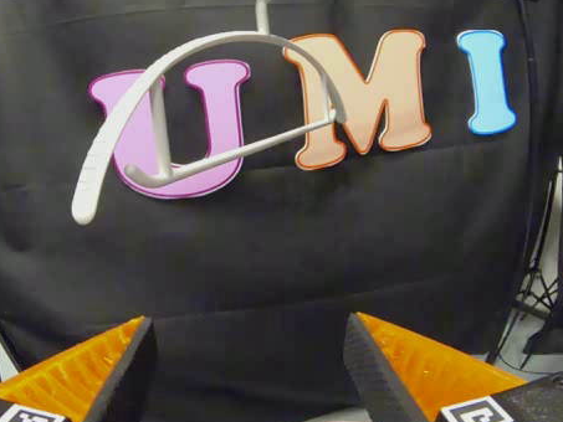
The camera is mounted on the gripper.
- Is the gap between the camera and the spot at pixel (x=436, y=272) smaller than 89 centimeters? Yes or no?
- yes
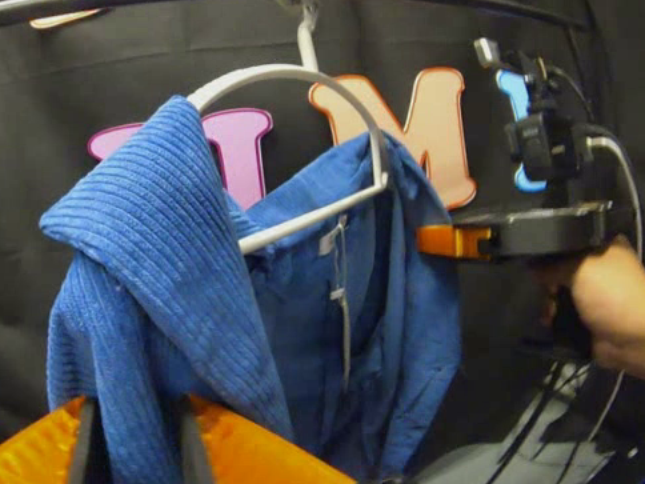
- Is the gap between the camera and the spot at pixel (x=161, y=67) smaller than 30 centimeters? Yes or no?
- no
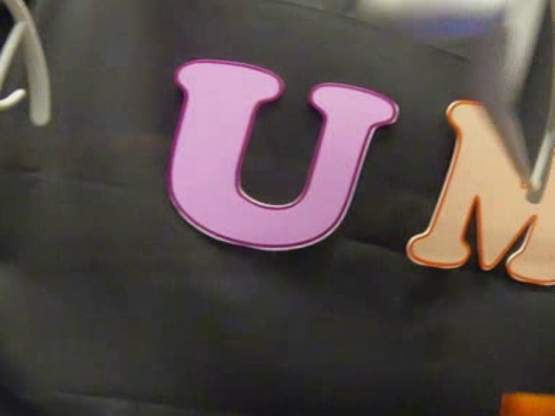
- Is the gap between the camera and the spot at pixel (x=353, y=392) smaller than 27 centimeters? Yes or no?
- no
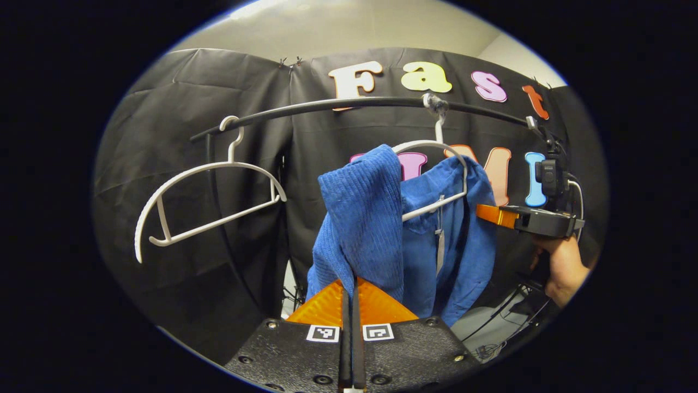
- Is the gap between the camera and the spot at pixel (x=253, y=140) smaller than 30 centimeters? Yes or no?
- no
